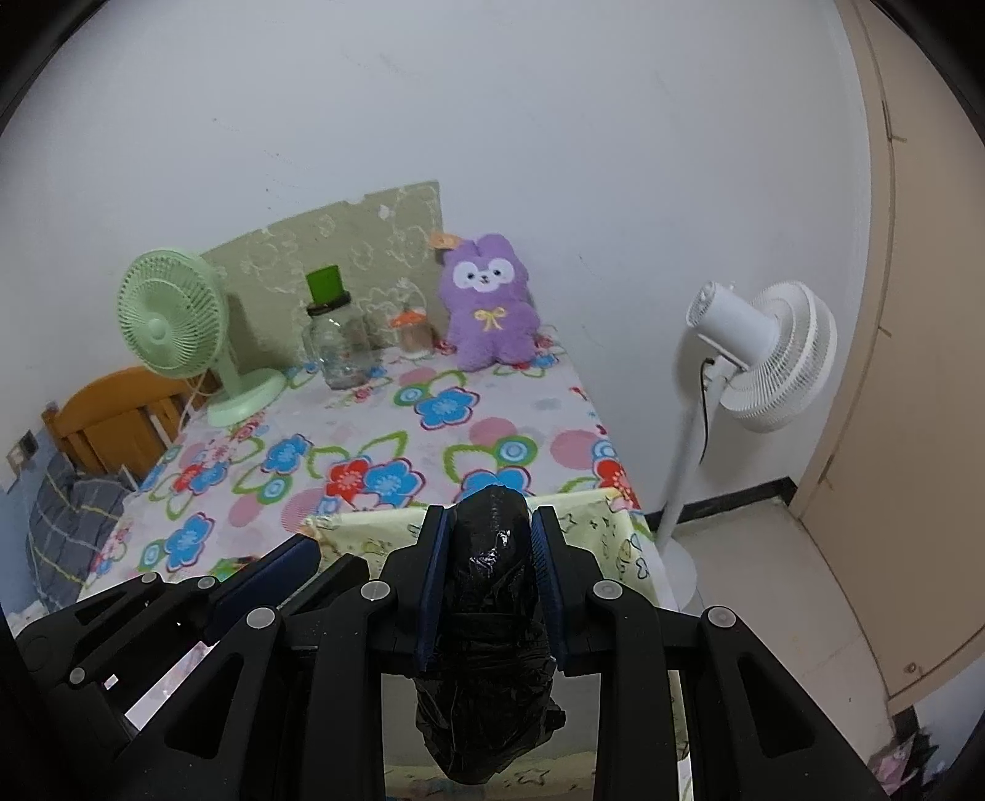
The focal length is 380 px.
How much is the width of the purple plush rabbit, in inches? 4.7 inches
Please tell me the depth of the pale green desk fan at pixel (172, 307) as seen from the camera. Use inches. 14.5 inches
